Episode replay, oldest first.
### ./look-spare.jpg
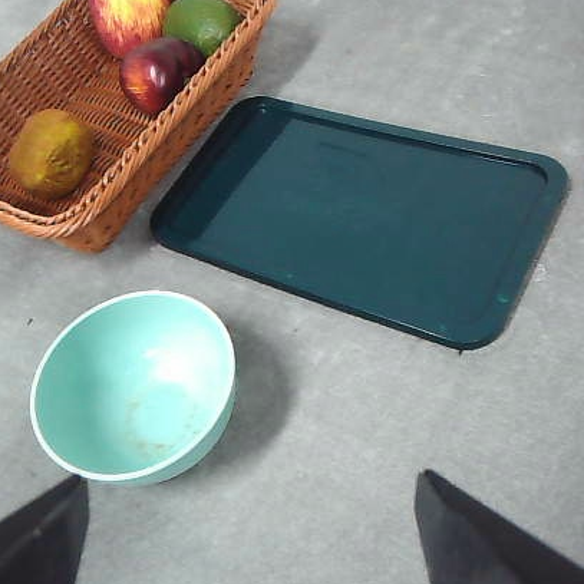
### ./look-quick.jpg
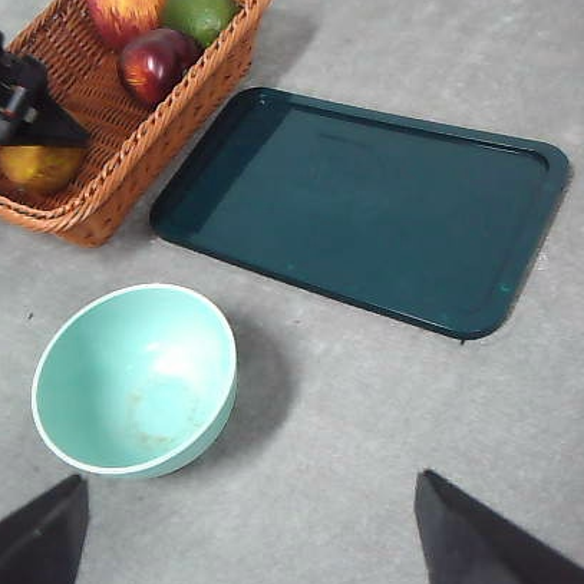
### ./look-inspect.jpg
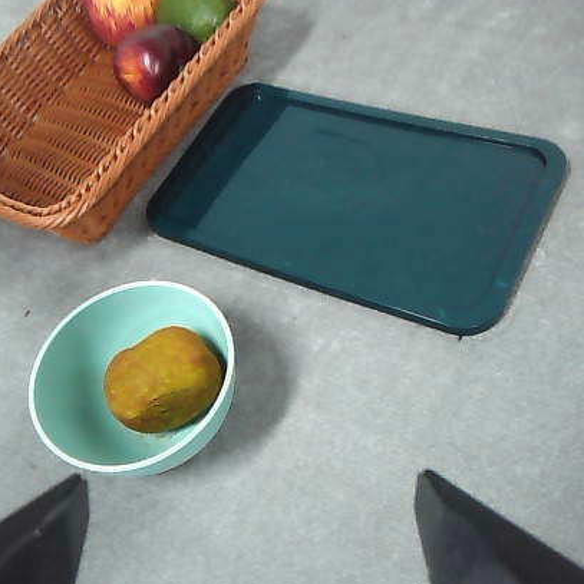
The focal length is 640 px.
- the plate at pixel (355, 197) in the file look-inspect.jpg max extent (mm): 268
